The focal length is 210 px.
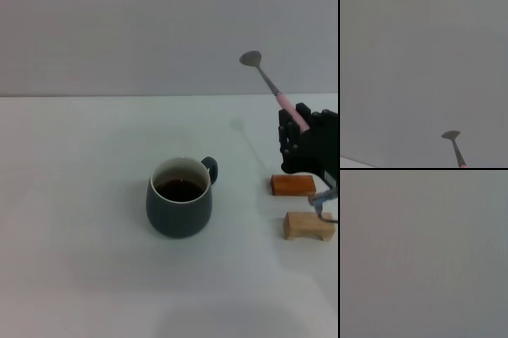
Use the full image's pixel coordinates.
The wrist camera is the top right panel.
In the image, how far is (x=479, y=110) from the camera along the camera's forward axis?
0.415 m

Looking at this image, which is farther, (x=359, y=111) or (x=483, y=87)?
(x=359, y=111)

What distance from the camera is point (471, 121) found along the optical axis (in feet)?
1.395

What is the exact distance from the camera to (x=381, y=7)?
43.9 cm

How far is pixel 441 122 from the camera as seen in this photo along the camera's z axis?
0.444m

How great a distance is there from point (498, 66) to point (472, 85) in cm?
5.6

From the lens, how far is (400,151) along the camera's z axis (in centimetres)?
48.9

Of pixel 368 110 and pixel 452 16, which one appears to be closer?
pixel 452 16

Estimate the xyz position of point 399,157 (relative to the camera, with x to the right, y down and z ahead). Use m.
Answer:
(-0.057, 0.168, 0.493)

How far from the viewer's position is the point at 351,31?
472 mm

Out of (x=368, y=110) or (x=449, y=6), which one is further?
(x=368, y=110)

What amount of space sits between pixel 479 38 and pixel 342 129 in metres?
0.383

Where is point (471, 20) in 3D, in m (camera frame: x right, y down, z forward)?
(0.081, -0.108, 0.375)

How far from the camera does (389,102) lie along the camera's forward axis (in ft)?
1.533

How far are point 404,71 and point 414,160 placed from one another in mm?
202

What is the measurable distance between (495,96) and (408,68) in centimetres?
17.7

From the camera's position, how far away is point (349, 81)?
0.495 m
